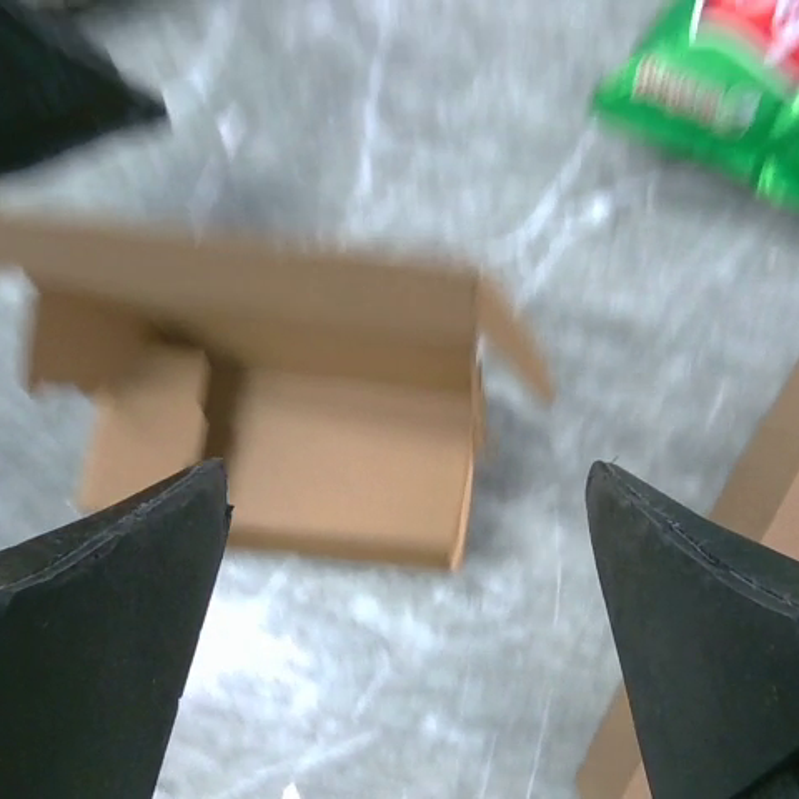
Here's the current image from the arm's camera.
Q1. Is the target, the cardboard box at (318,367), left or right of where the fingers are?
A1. Left

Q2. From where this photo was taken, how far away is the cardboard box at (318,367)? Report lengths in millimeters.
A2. Approx. 359 millimetres

